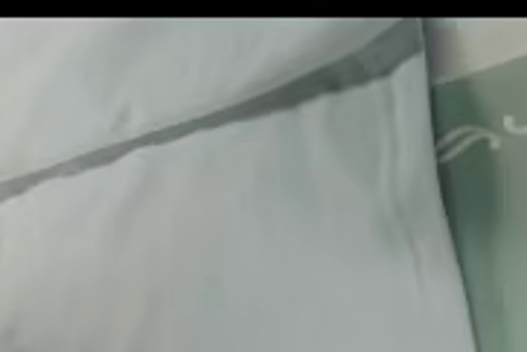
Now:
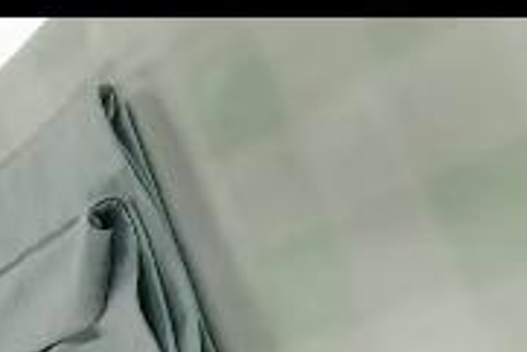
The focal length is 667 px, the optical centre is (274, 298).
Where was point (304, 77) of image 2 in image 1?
out of view
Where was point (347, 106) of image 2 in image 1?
out of view
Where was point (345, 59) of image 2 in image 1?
out of view
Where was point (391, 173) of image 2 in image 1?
out of view
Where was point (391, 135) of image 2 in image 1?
out of view
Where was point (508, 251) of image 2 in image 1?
out of view
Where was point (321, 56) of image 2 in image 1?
out of view
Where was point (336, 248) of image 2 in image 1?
out of view
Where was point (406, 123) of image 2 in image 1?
out of view
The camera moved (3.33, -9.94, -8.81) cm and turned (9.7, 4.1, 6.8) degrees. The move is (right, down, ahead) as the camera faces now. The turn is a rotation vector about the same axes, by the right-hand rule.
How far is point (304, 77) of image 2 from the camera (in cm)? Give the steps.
Same point in image 1: out of view, so can't triangulate
Depth: about 25.8 cm
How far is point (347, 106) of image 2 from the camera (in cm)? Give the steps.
Same point in image 1: out of view, so can't triangulate
Depth: about 25.0 cm
